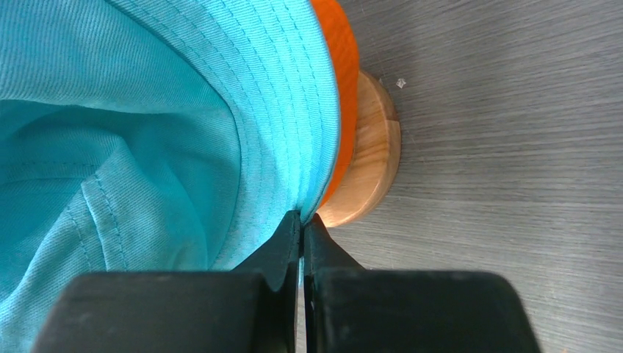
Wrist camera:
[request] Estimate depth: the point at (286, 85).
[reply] 14.5 cm
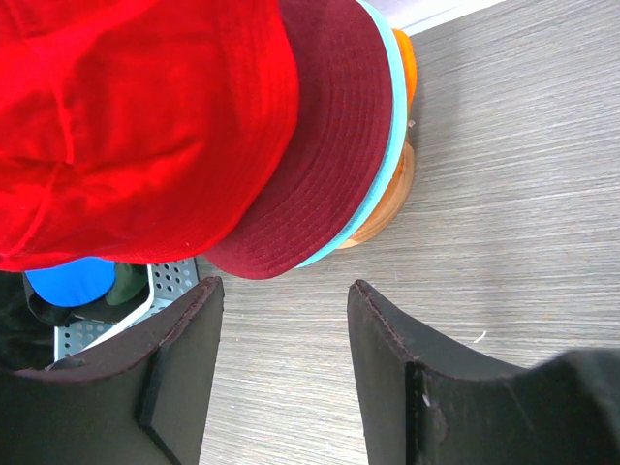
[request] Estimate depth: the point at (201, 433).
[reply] 11.1 cm
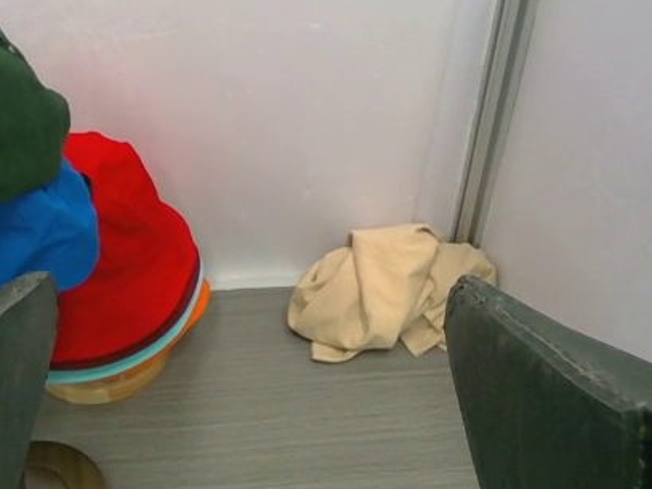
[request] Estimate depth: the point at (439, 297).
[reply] 79.1 cm
